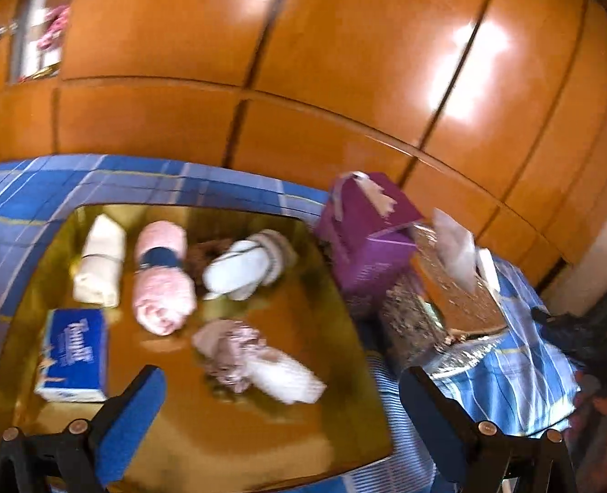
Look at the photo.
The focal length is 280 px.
So how far away from us is point column 277, row 70 in this picture?
A: 12 in
B: 17 in
C: 24 in
-> B: 17 in
Pick the nearer of point column 425, row 237 and the pink rolled towel located at column 161, row 277.
A: point column 425, row 237
B: the pink rolled towel located at column 161, row 277
-> B: the pink rolled towel located at column 161, row 277
Distance, the pink rolled towel located at column 161, row 277 to the glittery tissue box located at column 443, row 304?
A: 10 in
B: 17 in
-> A: 10 in
How far away does the glittery tissue box located at column 443, row 304 sit from the point where this was shot?
A: 42 in
B: 20 in
C: 9 in
D: 4 in
-> C: 9 in
Say the depth of the crumpled pink-and-white cloth located at column 257, row 363.
A: 12 in
B: 7 in
C: 4 in
-> B: 7 in
Q: distance between the crumpled pink-and-white cloth located at column 257, row 363 and the cream rolled towel located at column 100, row 260?
A: 7 in
B: 20 in
C: 12 in
-> A: 7 in
Is the gold tray located at column 330, row 440 at less than 10 in from the camera?
A: Yes
B: No
-> A: Yes
Looking at this photo, is the blue tissue pack located at column 72, row 355 farther from the camera than point column 127, row 272?
A: Yes
B: No
-> B: No
